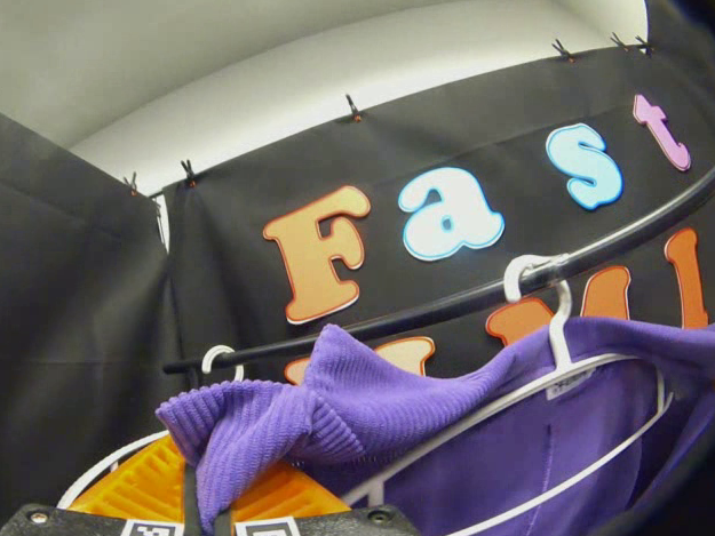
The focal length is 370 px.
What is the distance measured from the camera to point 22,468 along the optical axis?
29.1 cm

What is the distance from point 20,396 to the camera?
347mm

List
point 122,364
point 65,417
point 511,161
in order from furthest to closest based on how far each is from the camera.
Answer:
point 511,161 → point 122,364 → point 65,417

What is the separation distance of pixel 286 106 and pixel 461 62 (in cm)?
95.2

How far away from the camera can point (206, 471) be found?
3.63 inches

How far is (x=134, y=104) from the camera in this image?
1649 mm

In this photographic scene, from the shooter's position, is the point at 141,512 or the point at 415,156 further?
the point at 415,156

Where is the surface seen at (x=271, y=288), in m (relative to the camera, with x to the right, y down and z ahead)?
(-0.195, 0.054, 0.821)

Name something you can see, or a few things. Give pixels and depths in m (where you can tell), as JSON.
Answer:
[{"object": "purple knitted garment", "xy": [511, 437]}, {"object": "black rail", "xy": [458, 304], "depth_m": 0.265}, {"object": "white hanger", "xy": [556, 322]}]

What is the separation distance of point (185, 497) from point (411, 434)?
3.78 inches

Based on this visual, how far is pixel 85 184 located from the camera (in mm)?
683

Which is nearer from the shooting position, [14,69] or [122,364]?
[122,364]

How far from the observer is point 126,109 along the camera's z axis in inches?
65.10

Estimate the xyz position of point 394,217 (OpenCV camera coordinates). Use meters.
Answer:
(0.087, -0.125, 0.825)

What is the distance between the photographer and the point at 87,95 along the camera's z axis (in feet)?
4.56

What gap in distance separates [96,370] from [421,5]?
252.6 cm

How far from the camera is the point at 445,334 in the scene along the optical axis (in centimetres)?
74.0

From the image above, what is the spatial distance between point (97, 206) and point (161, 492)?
0.87 m
